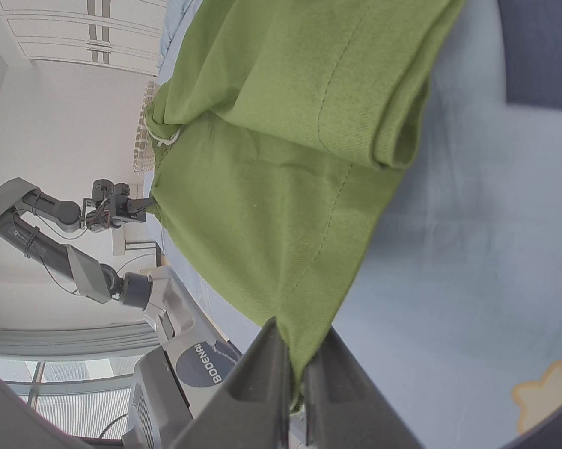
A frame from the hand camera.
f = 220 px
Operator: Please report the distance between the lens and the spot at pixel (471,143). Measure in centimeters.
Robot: 6.4 centimeters
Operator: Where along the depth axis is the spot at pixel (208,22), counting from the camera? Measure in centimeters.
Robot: 15.2 centimeters
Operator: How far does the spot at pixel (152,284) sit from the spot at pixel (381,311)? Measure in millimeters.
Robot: 516 millimeters
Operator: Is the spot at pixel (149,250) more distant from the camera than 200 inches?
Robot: no
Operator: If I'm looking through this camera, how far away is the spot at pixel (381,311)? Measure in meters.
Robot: 0.099 meters
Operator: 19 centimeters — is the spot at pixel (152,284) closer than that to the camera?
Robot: no
